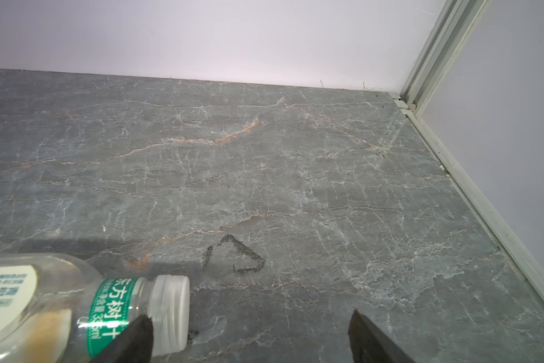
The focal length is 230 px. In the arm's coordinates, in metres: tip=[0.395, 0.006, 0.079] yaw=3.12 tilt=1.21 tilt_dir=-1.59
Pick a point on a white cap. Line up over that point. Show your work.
White cap: at (172, 314)
Where the gripper would land: (247, 360)
Error right in the image ≈ -0.041 m
Error up in the image ≈ 0.014 m
Image right, in the arm's axes = (cos(yaw), sin(yaw)) = (cos(3.12), sin(3.12)) = (-1.000, 0.022)
Image up, in the arm's axes = (-sin(yaw), cos(yaw)) = (-0.022, -1.000)
Move = error right * image right + error up * image up = -0.041 * (-1.000, 0.022) + 0.014 * (-0.022, -1.000) = (0.041, -0.015) m
New position = tip + move = (0.395, 0.006) + (0.041, -0.015) = (0.436, -0.009) m
Distance to move = sqrt(0.041^2 + (-0.015)^2) = 0.044 m
Already lined up (within 0.02 m)? 0.044 >= 0.02, so no
